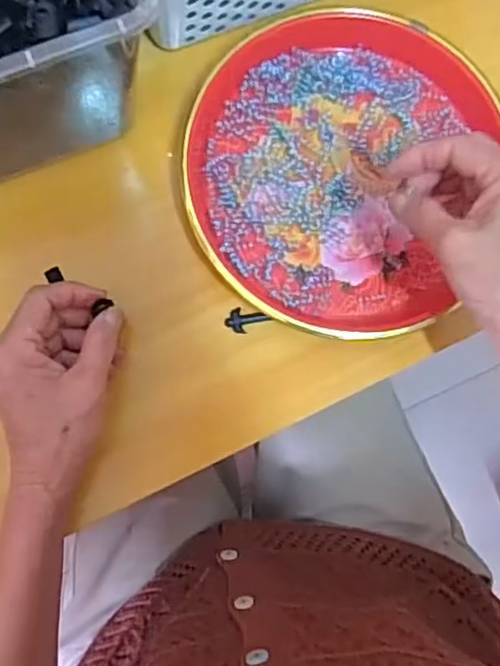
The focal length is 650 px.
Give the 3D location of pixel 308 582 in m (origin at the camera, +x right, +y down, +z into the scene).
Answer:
(0.037, 0.157, 0.400)

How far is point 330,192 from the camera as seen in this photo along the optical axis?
0.445 meters

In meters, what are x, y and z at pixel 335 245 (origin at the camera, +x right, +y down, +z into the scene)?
(0.058, -0.059, 0.442)

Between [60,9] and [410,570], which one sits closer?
[60,9]

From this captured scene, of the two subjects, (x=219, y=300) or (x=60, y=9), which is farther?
(x=219, y=300)

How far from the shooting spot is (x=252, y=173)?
442mm

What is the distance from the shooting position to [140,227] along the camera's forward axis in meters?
0.441

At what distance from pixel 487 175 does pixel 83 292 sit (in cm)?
23.6

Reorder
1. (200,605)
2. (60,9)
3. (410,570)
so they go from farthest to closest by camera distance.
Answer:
(410,570) > (200,605) > (60,9)

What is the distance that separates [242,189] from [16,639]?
0.303 metres

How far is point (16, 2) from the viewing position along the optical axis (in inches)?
13.68

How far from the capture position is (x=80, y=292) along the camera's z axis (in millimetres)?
388

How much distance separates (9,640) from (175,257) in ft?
0.817

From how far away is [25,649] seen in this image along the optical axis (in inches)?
13.48

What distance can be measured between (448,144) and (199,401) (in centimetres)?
21.8

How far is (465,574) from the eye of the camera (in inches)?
17.77

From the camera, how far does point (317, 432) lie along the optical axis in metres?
0.486

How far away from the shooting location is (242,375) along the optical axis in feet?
1.403

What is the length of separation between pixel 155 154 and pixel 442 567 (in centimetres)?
35.0

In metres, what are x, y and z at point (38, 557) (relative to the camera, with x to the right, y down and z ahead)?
(-0.117, 0.125, 0.355)

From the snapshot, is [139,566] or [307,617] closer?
[307,617]

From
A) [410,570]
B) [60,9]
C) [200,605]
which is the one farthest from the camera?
[410,570]

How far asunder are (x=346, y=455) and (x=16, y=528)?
238mm
